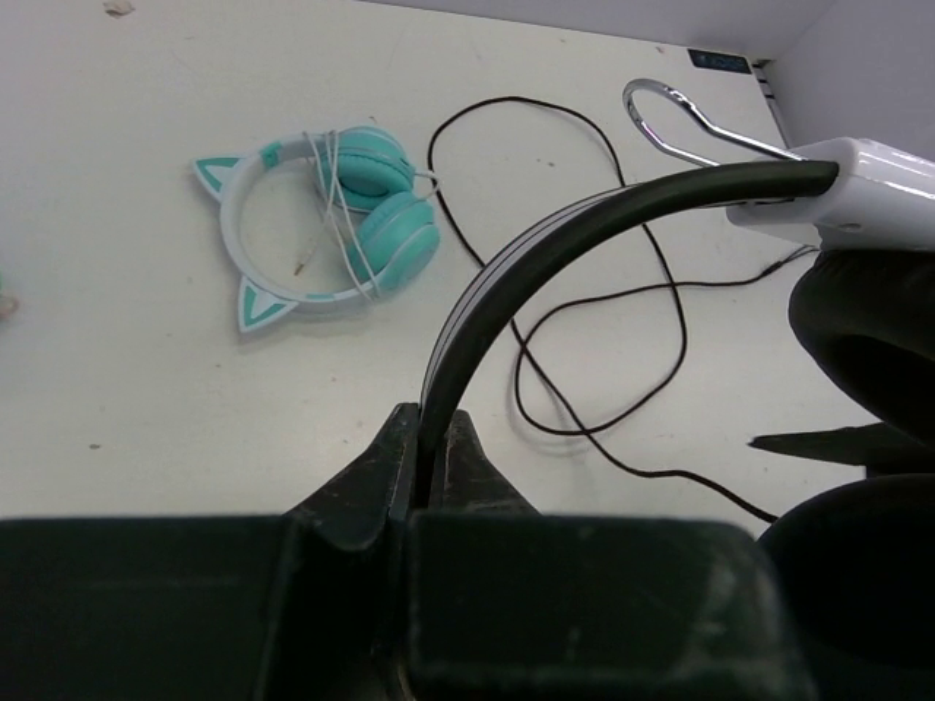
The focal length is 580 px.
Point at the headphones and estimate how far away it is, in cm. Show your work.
Pixel: (365, 174)
Endpoints: (226, 248), (426, 198)
Apparent size = √((426 − 226)² + (248 − 198)²) = 206 px
Actual size ≈ 17.6 cm
Distance = focal length × actual size / apparent size = 580 × 17.6 / 206 = 49.6 cm
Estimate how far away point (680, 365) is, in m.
0.61
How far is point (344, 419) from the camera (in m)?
0.49
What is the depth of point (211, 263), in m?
0.50
